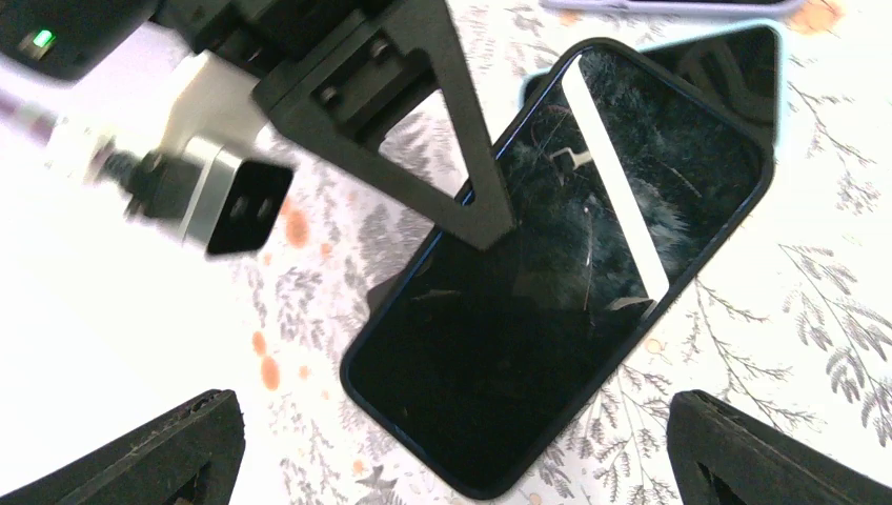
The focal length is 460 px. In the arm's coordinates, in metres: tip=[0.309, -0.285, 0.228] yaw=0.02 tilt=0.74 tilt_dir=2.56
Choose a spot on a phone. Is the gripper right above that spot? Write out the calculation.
Phone: at (506, 325)
Spot straight below the gripper: (578, 348)
Offset right in the image ~ -0.021 m
Offset up in the image ~ 0.007 m
Image right, in the arm's axes = (cos(yaw), sin(yaw)) = (cos(0.02), sin(0.02)) = (1.000, 0.020)
Image up, in the arm's axes = (-sin(yaw), cos(yaw)) = (-0.020, 1.000)
Move = offset right * image right + offset up * image up = -0.021 * (1.000, 0.020) + 0.007 * (-0.020, 1.000) = (-0.021, 0.007) m
Goal = tip + move = (0.309, -0.285) + (-0.021, 0.007) = (0.288, -0.278) m
Length of the move = sqrt((-0.021)**2 + 0.007**2) = 0.022 m
Lined up (within 0.02 m)? 0.022 >= 0.02, so no
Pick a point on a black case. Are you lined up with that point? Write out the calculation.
Black case: at (710, 247)
Spot straight below the gripper: (578, 348)
Offset right in the image ~ 0.035 m
Offset up in the image ~ 0.032 m
Image right, in the arm's axes = (cos(yaw), sin(yaw)) = (cos(0.02), sin(0.02)) = (1.000, 0.020)
Image up, in the arm's axes = (-sin(yaw), cos(yaw)) = (-0.020, 1.000)
Move = offset right * image right + offset up * image up = 0.035 * (1.000, 0.020) + 0.032 * (-0.020, 1.000) = (0.034, 0.033) m
Goal = tip + move = (0.309, -0.285) + (0.034, 0.033) = (0.343, -0.252) m
Length of the move = sqrt(0.034**2 + 0.033**2) = 0.047 m
Lined up (within 0.02 m)? 0.047 >= 0.02, so no
